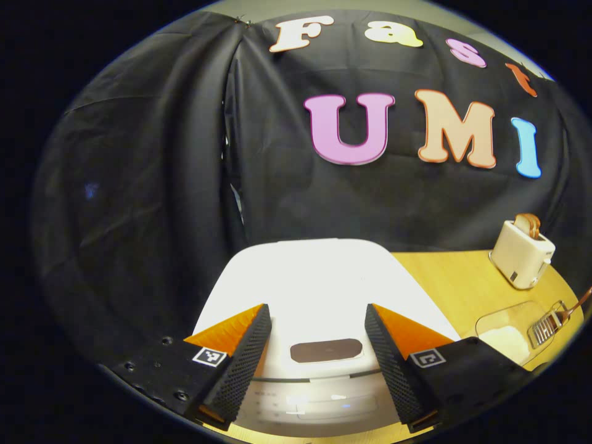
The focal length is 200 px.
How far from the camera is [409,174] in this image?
54.3 cm

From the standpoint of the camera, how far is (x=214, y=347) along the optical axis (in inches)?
3.14

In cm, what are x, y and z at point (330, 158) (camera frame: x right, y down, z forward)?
(10.8, -23.8, 60.7)

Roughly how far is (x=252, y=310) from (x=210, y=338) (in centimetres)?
5.0

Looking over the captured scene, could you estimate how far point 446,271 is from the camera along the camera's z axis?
435 mm

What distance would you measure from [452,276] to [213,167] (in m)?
0.829

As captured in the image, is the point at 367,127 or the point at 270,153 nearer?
the point at 367,127

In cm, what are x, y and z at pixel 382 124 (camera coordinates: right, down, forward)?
(26.2, -35.2, 50.8)

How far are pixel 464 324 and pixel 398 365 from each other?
396 millimetres

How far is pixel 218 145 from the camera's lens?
587 millimetres

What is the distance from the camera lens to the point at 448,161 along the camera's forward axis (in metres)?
0.471

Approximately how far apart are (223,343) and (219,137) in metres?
0.678

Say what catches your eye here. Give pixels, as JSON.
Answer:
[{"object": "white boxy rice cooker", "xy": [314, 283]}, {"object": "dark oval button panel", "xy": [325, 349]}]

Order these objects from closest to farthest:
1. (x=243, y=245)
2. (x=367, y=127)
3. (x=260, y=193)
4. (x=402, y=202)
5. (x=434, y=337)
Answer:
(x=434, y=337) < (x=367, y=127) < (x=402, y=202) < (x=260, y=193) < (x=243, y=245)

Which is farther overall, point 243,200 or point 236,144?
point 243,200

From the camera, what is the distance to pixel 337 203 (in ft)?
2.136

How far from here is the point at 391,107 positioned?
1.541 ft

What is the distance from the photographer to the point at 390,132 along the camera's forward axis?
0.510m
